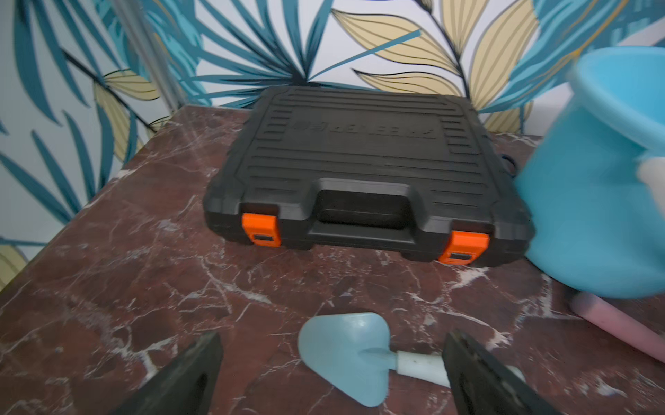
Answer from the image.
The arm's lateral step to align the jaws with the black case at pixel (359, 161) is 0.035 m to the right.
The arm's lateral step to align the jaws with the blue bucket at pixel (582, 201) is 0.236 m to the right.
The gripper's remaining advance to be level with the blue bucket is 0.135 m.
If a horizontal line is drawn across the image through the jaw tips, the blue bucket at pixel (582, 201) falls above it.
